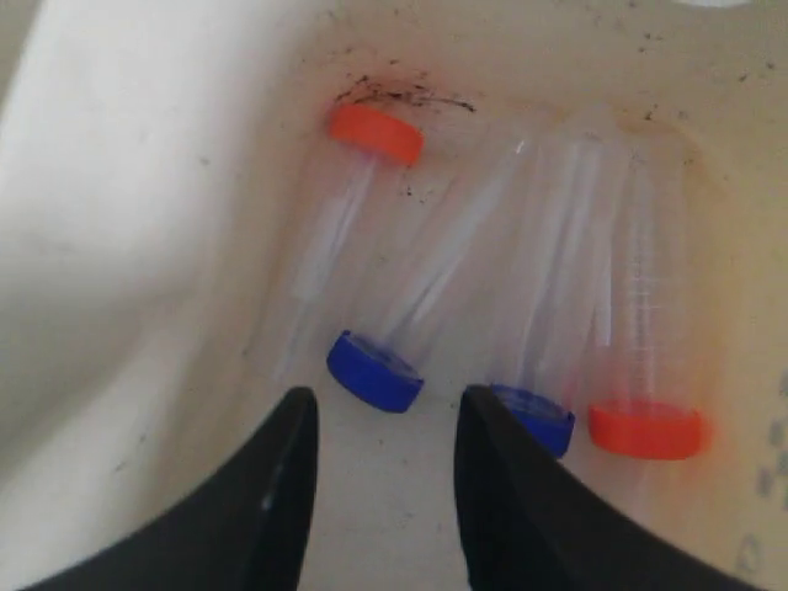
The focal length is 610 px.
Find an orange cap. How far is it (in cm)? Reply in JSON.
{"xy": [644, 430], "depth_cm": 19.6}
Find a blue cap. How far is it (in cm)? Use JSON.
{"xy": [548, 413], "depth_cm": 20.4}
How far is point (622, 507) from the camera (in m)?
0.21
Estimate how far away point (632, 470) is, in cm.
20.7
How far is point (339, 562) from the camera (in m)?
0.22
